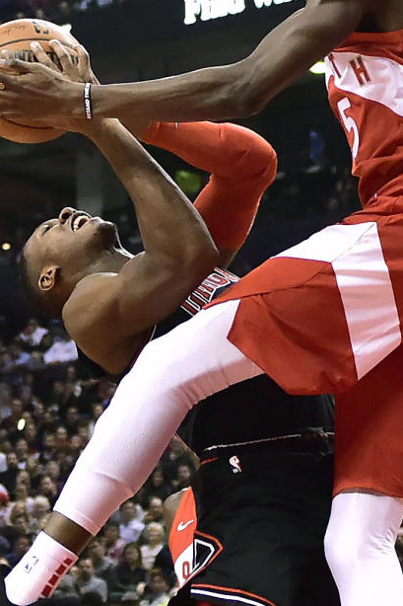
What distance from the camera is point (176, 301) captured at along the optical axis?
445cm

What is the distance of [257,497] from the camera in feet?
14.1

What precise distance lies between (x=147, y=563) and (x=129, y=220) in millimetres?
11823

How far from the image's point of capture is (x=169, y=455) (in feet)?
64.4

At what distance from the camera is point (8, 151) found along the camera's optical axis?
31893 mm

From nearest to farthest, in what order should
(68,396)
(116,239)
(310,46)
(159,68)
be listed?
(310,46) < (116,239) < (68,396) < (159,68)

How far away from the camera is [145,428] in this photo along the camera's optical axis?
4.09 m

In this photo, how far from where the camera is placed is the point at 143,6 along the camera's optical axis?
2595 cm

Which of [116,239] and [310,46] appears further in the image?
[116,239]

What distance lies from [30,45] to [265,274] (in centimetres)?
99

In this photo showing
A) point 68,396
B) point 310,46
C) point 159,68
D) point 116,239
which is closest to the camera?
point 310,46

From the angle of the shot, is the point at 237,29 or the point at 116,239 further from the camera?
the point at 237,29

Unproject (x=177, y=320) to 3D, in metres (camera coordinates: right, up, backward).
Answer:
(-0.06, -0.05, -4.62)

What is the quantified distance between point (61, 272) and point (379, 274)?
1.12 m

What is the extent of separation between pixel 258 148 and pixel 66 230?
56 cm

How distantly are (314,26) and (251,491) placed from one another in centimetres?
113

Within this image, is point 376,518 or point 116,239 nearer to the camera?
point 376,518

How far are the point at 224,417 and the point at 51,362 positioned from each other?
2032 centimetres

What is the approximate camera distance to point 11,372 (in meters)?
25.2

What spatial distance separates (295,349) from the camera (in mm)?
3977

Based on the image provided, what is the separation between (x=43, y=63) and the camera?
14.6 feet

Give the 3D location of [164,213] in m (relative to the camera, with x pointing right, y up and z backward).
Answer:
(-0.09, 0.22, -4.39)

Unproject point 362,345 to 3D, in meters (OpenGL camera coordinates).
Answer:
(0.36, -0.10, -3.98)
